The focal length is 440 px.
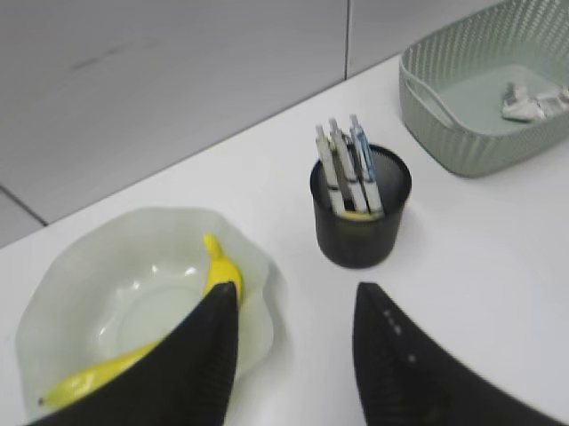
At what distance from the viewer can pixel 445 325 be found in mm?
383

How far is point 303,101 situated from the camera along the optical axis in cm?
54.4

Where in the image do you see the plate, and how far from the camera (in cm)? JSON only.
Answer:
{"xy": [116, 257], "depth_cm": 41.2}

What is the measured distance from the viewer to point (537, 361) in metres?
0.361

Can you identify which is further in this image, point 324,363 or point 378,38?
point 378,38

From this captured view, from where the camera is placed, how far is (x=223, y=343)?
99 mm

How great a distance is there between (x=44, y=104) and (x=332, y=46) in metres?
0.302

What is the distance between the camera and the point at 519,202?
1.437 ft

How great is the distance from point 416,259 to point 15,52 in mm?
377

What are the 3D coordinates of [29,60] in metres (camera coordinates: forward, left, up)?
(0.338, 0.195, 0.105)

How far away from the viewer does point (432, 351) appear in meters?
0.084

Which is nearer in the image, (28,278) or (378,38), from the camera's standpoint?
(28,278)

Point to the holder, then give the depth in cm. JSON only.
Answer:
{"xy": [360, 223], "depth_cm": 33.1}

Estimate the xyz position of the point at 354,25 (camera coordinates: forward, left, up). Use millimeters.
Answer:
(493, -78, 193)

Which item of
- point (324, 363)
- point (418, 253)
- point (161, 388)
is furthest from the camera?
point (418, 253)

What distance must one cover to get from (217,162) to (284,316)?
0.197 m

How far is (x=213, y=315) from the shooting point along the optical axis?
96mm

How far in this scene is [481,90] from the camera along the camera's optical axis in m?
0.519

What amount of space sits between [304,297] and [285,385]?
77mm
